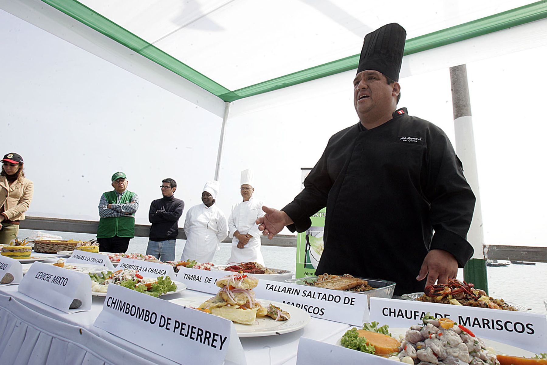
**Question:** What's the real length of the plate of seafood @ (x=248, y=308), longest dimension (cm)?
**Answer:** approximately 28.0 cm

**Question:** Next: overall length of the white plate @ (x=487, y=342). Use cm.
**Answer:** approximately 30.1 cm

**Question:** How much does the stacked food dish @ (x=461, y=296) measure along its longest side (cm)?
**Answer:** approximately 25.5 cm

